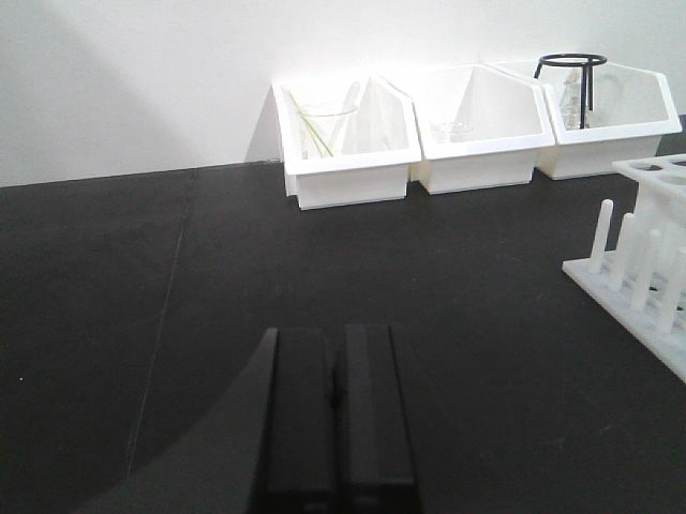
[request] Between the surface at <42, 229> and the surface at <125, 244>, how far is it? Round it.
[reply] 13cm
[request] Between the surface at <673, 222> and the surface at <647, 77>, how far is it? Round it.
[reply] 38cm
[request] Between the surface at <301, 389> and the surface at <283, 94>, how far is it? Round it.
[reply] 63cm
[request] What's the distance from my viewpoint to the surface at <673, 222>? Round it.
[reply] 38cm
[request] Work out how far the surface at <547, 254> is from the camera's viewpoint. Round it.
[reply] 51cm
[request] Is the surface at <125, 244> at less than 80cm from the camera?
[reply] yes
